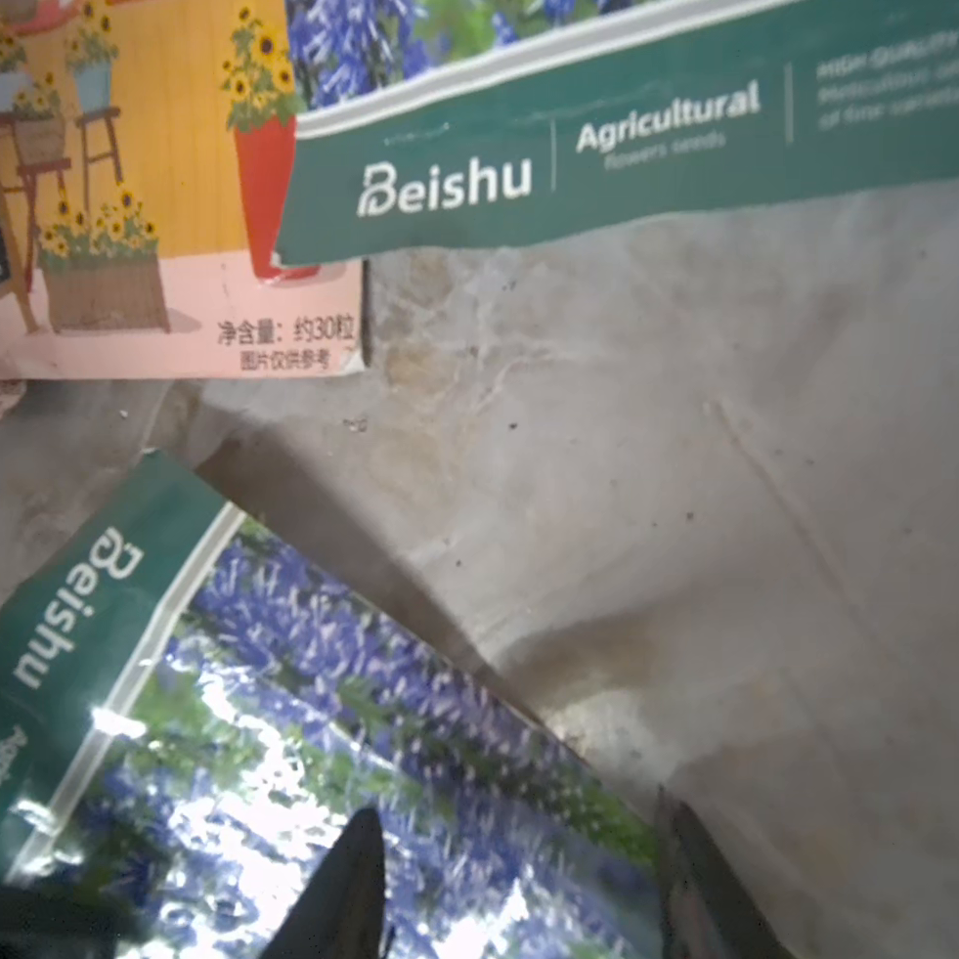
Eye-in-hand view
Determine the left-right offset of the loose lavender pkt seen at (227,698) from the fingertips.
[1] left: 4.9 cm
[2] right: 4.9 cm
[1] left: 4.9 cm
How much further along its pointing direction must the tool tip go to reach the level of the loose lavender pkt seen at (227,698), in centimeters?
1.7 cm
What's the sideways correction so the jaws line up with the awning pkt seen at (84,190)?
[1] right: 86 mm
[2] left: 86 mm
[2] left: 86 mm
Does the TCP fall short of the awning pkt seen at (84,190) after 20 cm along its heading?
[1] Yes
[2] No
[2] No
